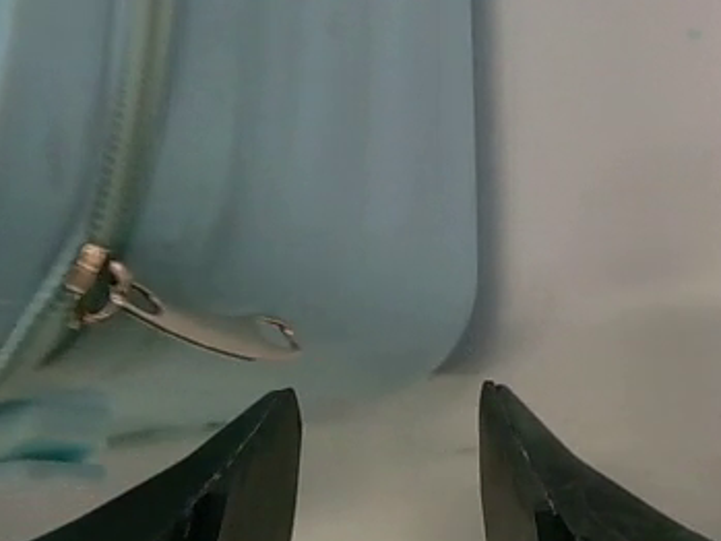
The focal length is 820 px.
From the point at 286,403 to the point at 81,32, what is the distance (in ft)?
0.213

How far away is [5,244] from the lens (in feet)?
0.385

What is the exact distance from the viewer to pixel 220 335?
0.144m

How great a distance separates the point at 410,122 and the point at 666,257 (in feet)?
0.233

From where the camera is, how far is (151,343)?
0.148 meters

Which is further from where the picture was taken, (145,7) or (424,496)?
(424,496)

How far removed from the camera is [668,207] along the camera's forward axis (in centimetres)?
19.9

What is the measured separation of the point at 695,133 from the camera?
19.8 centimetres

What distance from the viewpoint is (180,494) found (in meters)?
0.094

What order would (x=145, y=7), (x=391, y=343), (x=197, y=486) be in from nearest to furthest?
1. (x=197, y=486)
2. (x=145, y=7)
3. (x=391, y=343)

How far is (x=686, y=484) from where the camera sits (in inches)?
7.13

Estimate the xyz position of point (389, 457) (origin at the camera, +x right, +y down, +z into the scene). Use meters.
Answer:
(0.009, 0.056, 0.241)

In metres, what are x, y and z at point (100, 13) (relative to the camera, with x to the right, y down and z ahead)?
(-0.039, -0.039, 0.127)

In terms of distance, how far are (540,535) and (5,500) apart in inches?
13.79

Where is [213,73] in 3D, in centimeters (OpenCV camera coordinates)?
(-2.5, -3.4, 14.5)

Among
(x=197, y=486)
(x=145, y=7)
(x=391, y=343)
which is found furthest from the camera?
(x=391, y=343)

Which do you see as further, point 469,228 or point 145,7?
point 469,228

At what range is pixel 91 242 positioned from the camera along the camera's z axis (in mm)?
124

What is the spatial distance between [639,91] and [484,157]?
0.160 feet

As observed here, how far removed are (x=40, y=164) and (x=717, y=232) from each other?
0.148m

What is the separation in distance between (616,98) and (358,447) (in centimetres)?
12.7

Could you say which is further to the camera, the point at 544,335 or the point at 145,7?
the point at 544,335

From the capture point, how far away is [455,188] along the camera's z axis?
0.660ft
